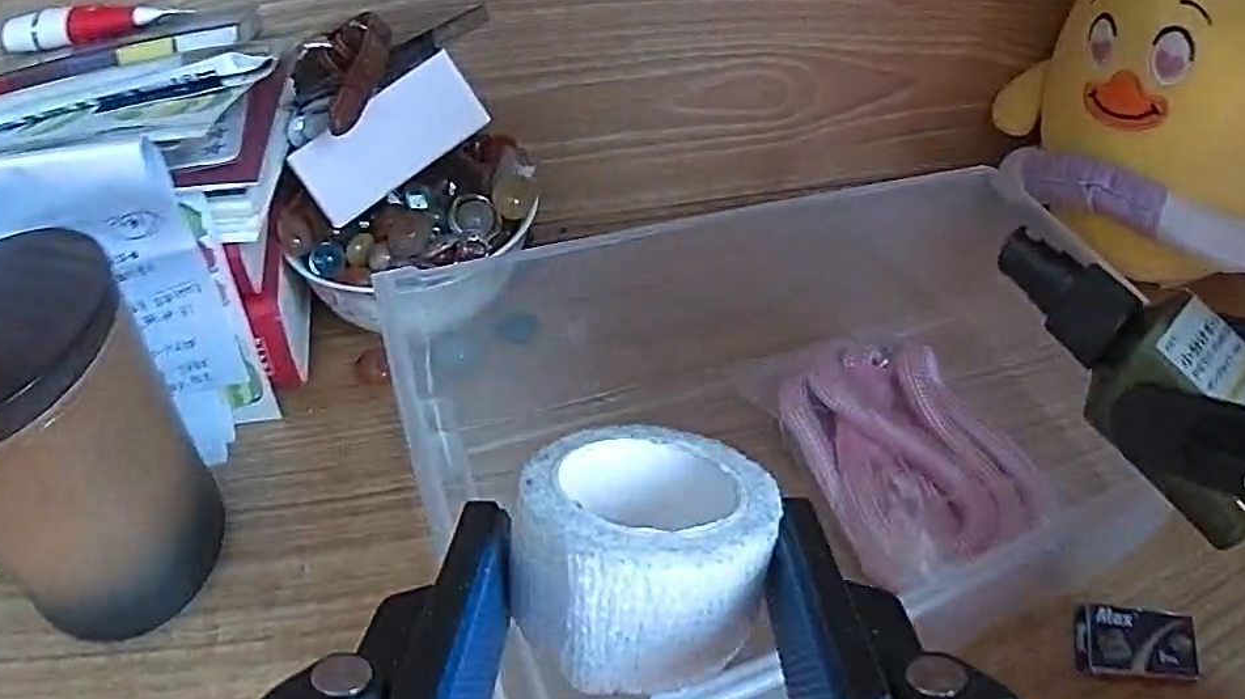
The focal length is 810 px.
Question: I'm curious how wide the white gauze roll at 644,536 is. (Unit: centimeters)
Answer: 3.5 cm

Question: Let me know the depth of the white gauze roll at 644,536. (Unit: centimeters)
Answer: 9.9 cm

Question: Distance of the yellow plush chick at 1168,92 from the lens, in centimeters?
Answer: 31.1 cm

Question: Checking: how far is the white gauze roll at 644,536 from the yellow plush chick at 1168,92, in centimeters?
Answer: 35.4 cm

